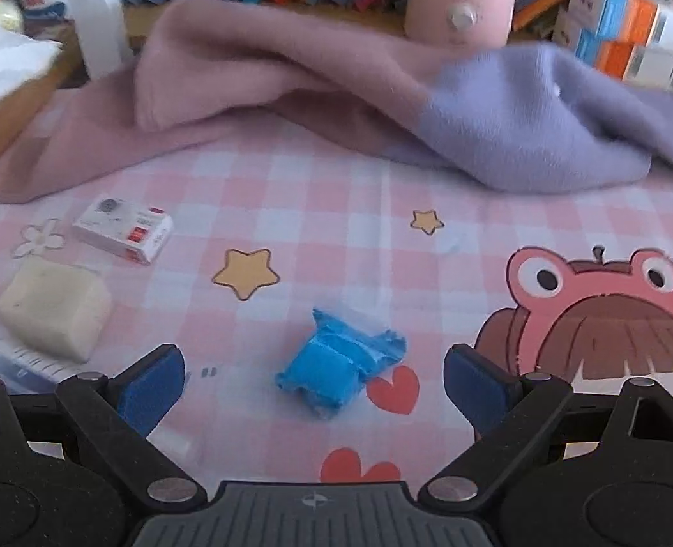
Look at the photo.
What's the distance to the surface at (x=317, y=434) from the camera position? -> About 20.4 cm.
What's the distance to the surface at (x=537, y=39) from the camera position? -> About 37.6 cm.
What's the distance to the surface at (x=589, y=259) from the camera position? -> About 27.1 cm.
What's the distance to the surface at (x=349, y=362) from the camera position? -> About 20.4 cm.
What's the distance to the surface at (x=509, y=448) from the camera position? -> About 6.9 cm.
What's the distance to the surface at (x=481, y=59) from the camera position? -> About 26.9 cm.
